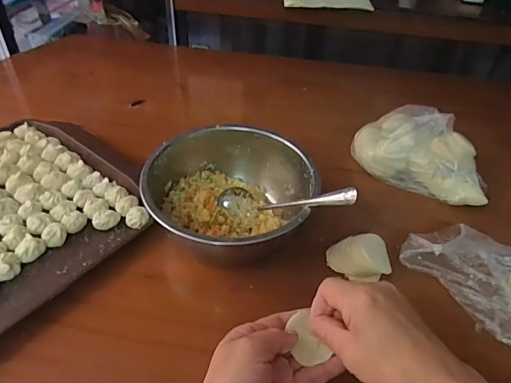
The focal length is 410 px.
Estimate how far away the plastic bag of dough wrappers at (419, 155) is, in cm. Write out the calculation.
Edge pixels: (350, 143), (485, 187)
Real size ≈ 19.7 cm
Size in the image = √((485 − 350)² + (187 − 143)²) = 142 px
Depth = focal length × real size ÷ size in the image = 410 × 19.7 ÷ 142 = 56.9 cm
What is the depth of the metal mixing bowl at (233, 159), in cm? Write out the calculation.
Edge pixels: (138, 186), (321, 186)
Real size ≈ 21.1 cm
Size in the image = 321 − 138 = 183 px
Depth = focal length × real size ÷ size in the image = 410 × 21.1 ÷ 183 = 47.3 cm
